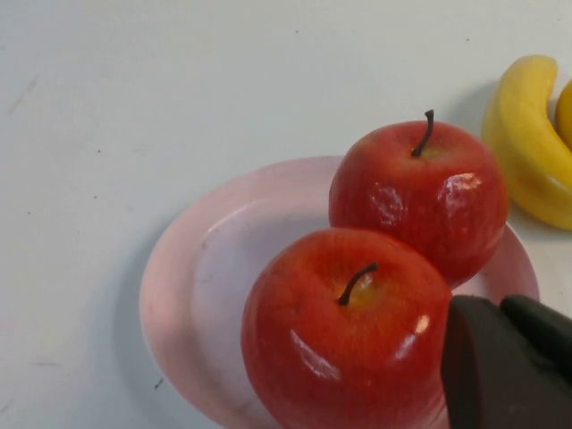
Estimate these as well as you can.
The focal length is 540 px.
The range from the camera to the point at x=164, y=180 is 35.5 cm.
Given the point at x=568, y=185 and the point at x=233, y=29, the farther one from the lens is the point at x=233, y=29.
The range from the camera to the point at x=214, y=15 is 55.5 cm.
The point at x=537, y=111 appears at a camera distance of 31.5 cm.
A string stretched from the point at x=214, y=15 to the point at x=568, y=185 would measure 39.9 cm.
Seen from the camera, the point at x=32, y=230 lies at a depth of 32.6 cm.
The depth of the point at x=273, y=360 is 17.3 cm.
